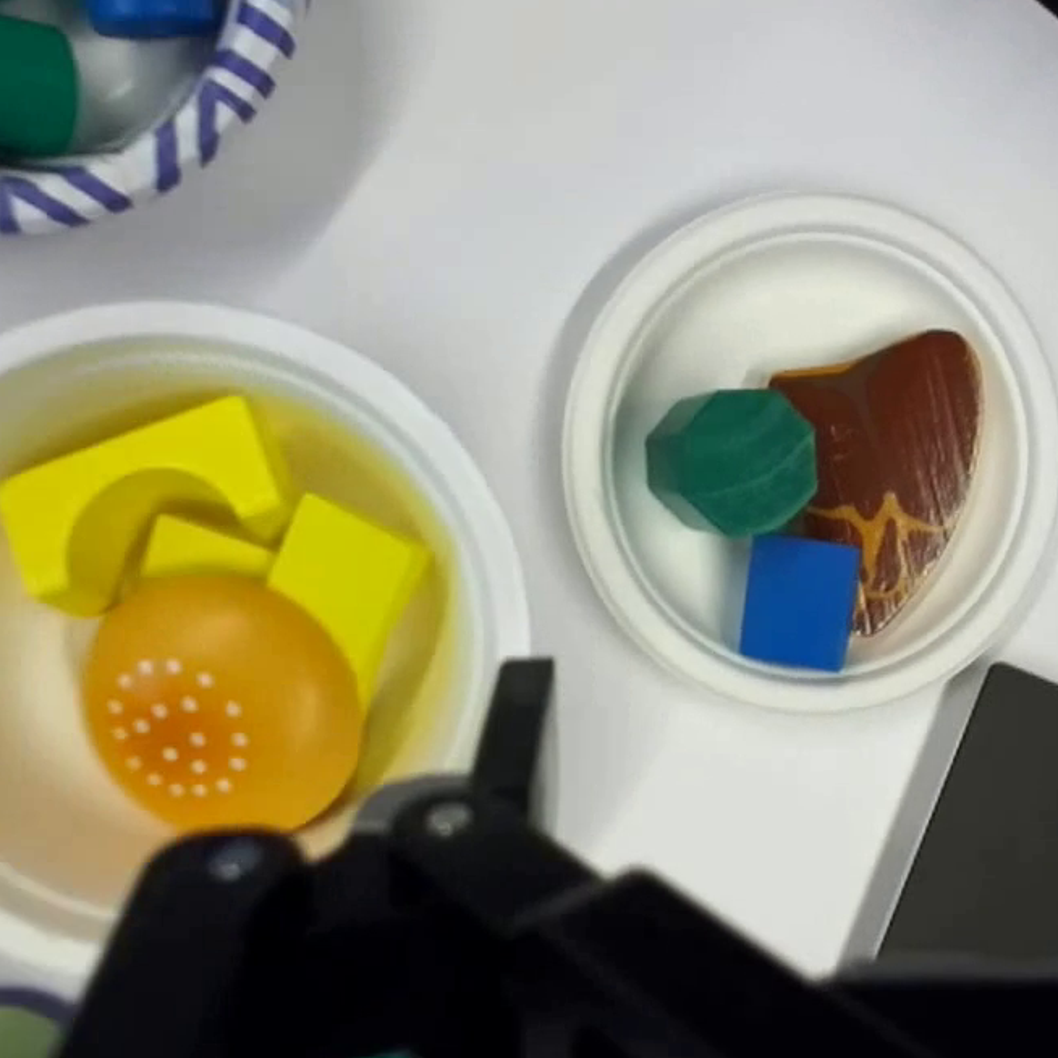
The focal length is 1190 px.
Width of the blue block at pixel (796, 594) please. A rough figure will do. 3 centimeters.
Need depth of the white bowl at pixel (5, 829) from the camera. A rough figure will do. 27 centimeters.
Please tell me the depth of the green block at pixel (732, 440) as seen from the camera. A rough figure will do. 31 centimeters.
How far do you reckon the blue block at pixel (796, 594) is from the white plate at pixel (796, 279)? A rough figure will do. 9 centimeters.
